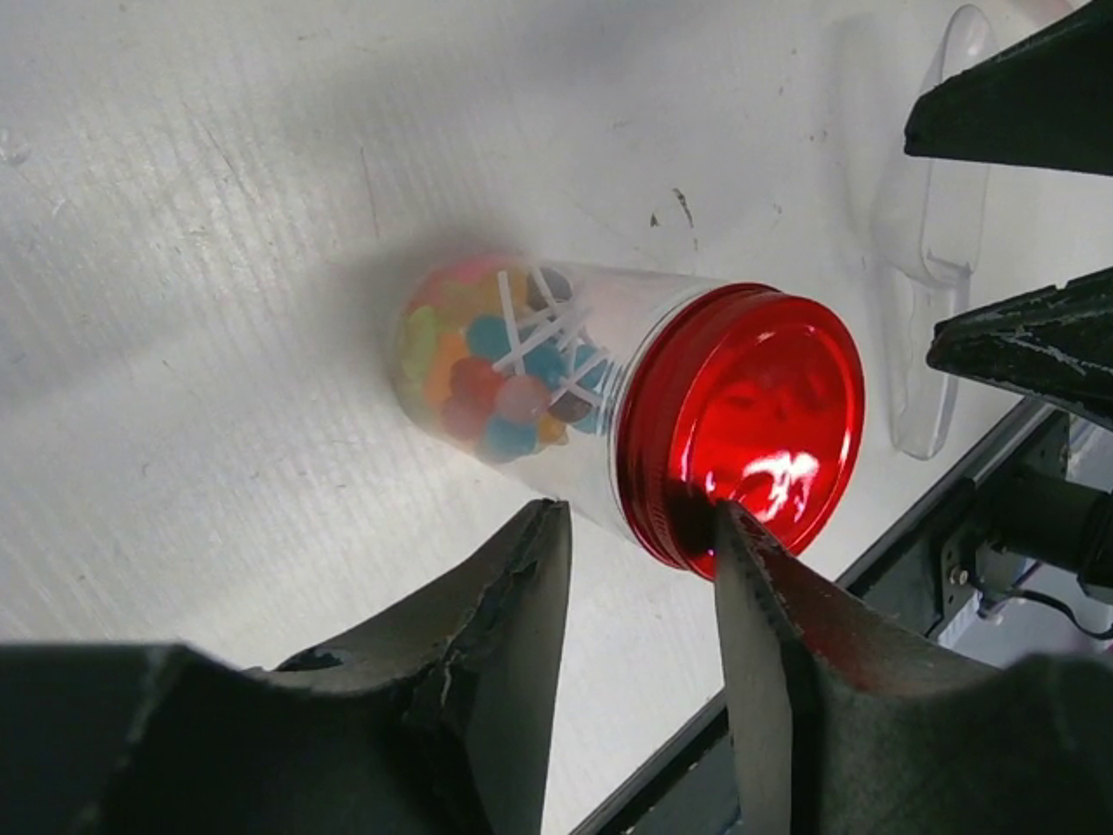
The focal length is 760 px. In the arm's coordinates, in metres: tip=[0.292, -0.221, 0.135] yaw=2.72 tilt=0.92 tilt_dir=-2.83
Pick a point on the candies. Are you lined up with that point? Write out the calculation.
Candies: pixel (482, 376)
Spot straight below the gripper: (626, 511)
Offset right in the image ≈ 0.005 m (measured in the arm's xy plane; from this camera angle, the point appears left of the landing spot)
Offset up in the image ≈ 0.016 m
Image right, in the arm's axes = (cos(yaw), sin(yaw)) = (cos(2.72), sin(2.72)) = (-0.912, 0.409)
Image up, in the arm's axes = (-sin(yaw), cos(yaw)) = (-0.409, -0.912)
Move = offset right · image right + offset up · image up = 0.005 · (-0.912, 0.409) + 0.016 · (-0.409, -0.912) = (-0.011, -0.013) m
New position = tip + move = (0.292, -0.221) + (-0.011, -0.013) = (0.281, -0.234) m
Distance to move = √((-0.011)² + (-0.013)²) = 0.017 m
Lined up (within 0.02 m)? 0.017 < 0.02, so yes
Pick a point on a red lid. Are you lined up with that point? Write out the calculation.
Red lid: pixel (764, 418)
Spot straight below the gripper: (626, 511)
Offset right in the image ≈ 0.026 m
Offset up in the image ≈ 0.017 m
Image right, in the arm's axes = (cos(yaw), sin(yaw)) = (cos(2.72), sin(2.72)) = (-0.912, 0.409)
Image up, in the arm's axes = (-sin(yaw), cos(yaw)) = (-0.409, -0.912)
Move = offset right · image right + offset up · image up = 0.026 · (-0.912, 0.409) + 0.017 · (-0.409, -0.912) = (-0.031, -0.005) m
New position = tip + move = (0.292, -0.221) + (-0.031, -0.005) = (0.261, -0.226) m
Distance to move = √((-0.031)² + (-0.005)²) = 0.031 m
Lined up (within 0.02 m)? 0.031 ≥ 0.02, so no
